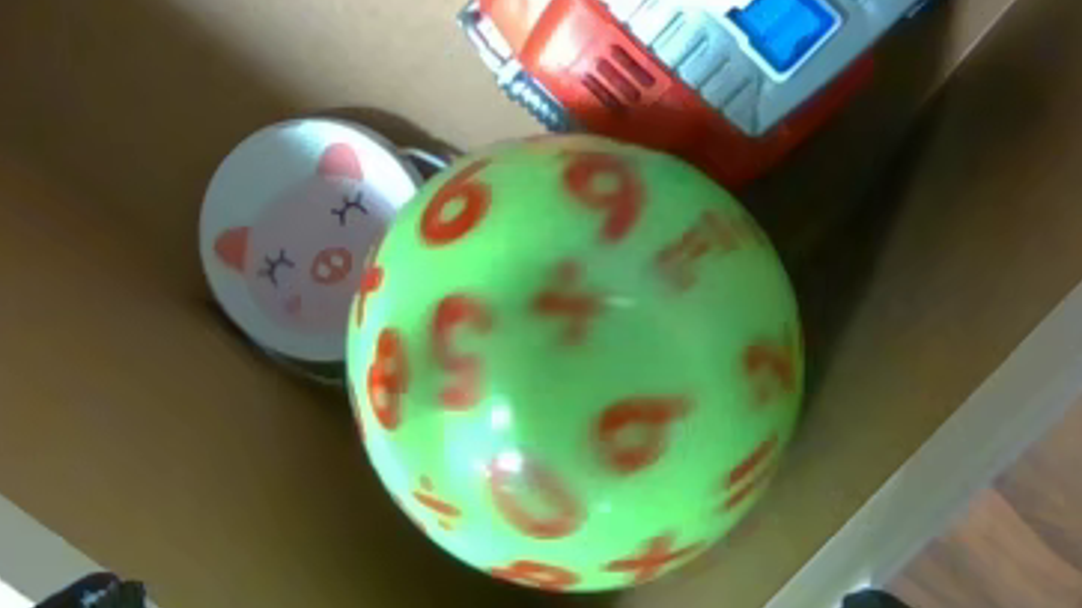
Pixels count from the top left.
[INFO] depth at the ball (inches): 4.6
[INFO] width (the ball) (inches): 2.4
